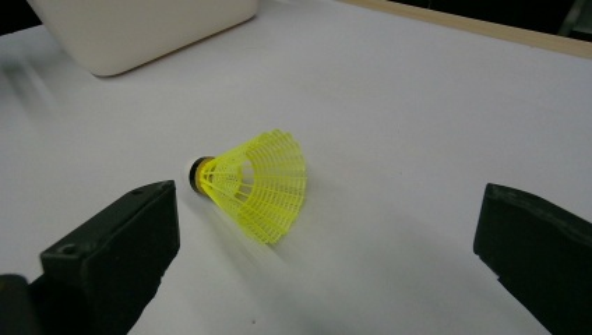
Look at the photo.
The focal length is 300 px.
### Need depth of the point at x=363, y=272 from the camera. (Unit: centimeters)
16.4 centimeters

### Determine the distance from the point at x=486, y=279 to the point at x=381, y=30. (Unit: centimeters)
31.2 centimeters

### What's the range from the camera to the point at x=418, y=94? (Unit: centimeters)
26.9 centimeters

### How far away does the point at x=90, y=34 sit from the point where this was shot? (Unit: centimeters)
30.6 centimeters

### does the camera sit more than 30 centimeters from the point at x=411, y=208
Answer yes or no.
no

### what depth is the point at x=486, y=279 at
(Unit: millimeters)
155 millimeters

